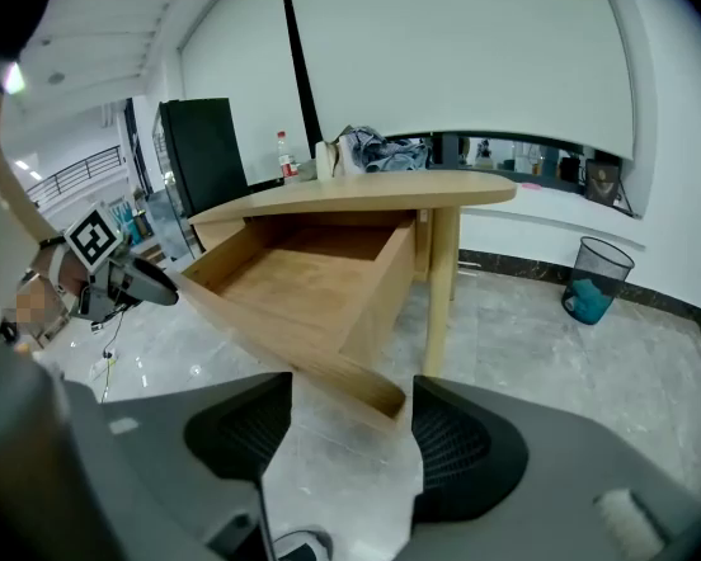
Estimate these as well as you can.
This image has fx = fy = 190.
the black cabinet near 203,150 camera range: 0.733 meters
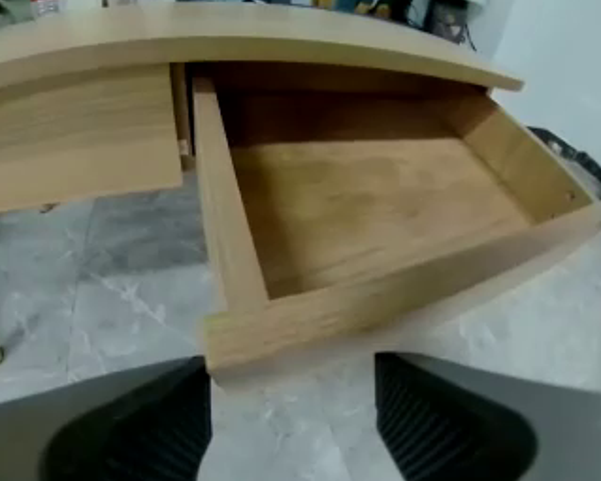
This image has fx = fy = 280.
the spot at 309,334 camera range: 0.082 meters
